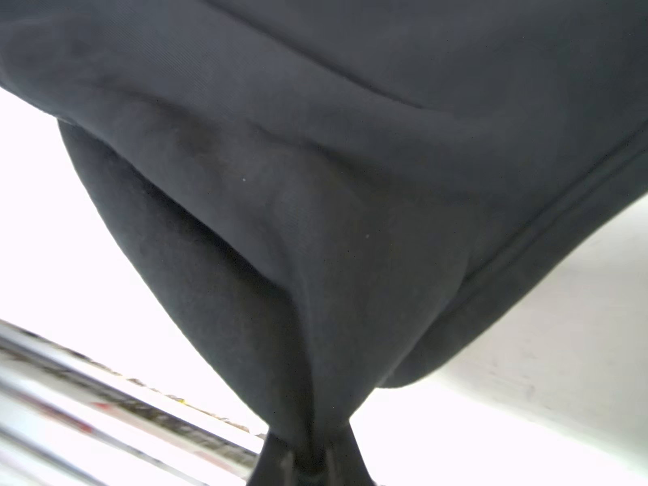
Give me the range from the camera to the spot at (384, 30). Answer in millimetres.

108

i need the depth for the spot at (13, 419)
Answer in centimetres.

20.0

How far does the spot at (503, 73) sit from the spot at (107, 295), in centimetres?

26.2

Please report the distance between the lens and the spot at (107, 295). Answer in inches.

7.6

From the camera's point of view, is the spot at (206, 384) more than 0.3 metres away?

Nope.

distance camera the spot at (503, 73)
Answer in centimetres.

10.7

